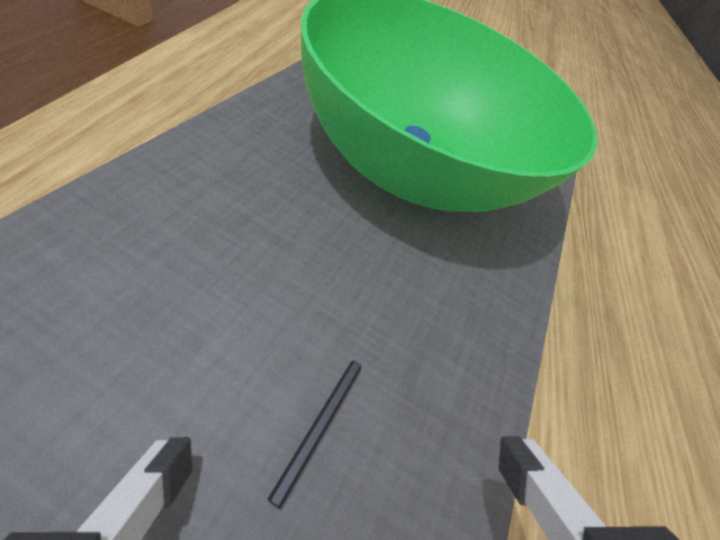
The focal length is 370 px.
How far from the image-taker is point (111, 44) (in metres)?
1.68

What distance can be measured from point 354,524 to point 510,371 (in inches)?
4.36

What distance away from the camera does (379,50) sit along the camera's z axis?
0.959ft

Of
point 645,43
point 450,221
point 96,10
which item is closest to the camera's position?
point 450,221

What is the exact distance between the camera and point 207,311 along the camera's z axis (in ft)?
0.57

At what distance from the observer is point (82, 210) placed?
0.18 meters

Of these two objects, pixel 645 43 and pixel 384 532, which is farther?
pixel 645 43

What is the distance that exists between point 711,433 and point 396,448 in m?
0.20

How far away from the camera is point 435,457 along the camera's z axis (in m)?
0.16

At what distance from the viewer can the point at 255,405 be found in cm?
15.5

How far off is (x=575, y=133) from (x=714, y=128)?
49.5 cm

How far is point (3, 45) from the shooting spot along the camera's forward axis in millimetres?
1485

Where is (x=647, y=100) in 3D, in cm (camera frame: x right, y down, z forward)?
(41.2, -24.3, 53.2)

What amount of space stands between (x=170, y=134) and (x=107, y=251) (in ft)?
0.30

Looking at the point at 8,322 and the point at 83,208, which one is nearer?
the point at 8,322

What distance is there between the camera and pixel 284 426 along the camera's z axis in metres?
0.15

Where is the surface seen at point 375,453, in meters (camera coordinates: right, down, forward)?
(0.006, 0.078, 0.158)
